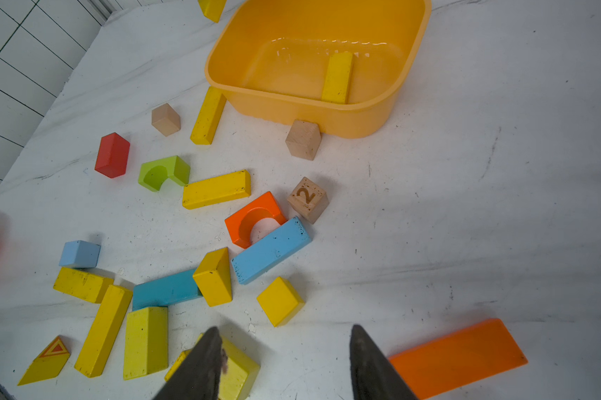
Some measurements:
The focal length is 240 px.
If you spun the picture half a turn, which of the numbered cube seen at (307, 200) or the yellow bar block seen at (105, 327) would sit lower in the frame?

the numbered cube

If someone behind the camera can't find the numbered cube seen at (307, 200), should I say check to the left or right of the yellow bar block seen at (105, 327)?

right

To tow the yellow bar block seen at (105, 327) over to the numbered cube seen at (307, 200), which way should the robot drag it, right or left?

right

